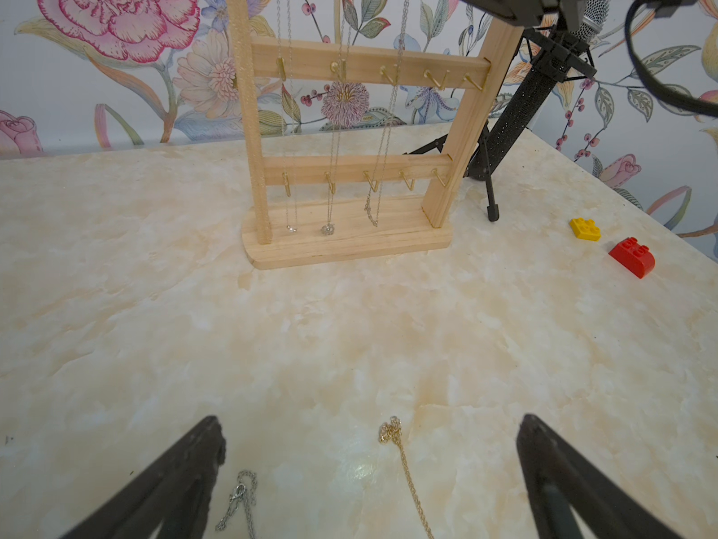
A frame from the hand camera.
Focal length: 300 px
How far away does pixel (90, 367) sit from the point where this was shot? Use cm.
24.3 cm or so.
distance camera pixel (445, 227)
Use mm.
378 mm.
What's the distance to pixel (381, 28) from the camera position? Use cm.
Roughly 46.9 cm.
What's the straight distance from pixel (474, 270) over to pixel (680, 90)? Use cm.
Straight line: 50.5 cm.
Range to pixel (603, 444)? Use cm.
About 24.9 cm from the camera.
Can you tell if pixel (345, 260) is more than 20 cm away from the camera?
yes
